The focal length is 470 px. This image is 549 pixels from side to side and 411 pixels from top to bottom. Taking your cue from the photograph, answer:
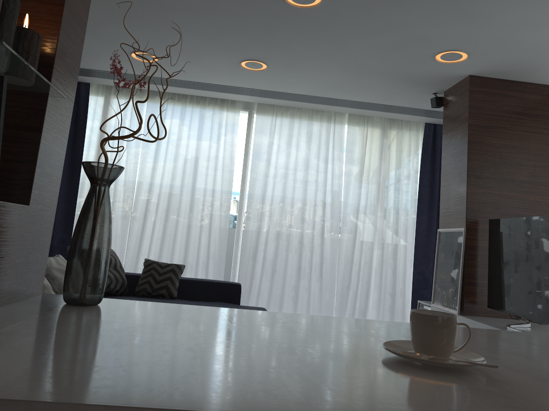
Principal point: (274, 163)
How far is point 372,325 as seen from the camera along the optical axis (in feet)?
4.03

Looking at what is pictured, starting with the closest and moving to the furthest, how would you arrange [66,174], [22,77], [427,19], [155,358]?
1. [155,358]
2. [22,77]
3. [427,19]
4. [66,174]

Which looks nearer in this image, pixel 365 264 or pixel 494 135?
pixel 494 135

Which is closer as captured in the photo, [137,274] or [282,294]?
[137,274]

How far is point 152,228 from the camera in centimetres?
536

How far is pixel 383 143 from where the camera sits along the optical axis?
571cm

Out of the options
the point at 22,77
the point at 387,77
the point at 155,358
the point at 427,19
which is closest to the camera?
the point at 155,358

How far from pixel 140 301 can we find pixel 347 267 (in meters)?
4.46

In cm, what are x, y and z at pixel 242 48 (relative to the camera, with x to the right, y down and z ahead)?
(-27, -98, 406)

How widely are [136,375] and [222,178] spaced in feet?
16.1

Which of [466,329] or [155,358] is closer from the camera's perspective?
[155,358]

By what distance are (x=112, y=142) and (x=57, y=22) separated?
14.8ft

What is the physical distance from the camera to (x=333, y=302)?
5398 mm

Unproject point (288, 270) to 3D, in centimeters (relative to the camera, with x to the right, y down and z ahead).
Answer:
(16, 123, 540)

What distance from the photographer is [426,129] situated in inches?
229

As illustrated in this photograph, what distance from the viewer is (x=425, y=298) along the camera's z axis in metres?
5.47

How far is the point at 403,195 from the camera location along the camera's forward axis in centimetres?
571

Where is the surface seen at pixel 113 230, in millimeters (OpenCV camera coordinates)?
(-1807, 753, 5311)

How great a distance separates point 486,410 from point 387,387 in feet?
0.42

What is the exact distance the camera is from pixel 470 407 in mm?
618

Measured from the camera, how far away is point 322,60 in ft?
13.6

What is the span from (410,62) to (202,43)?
1.77 meters

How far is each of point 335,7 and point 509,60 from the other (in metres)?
1.60
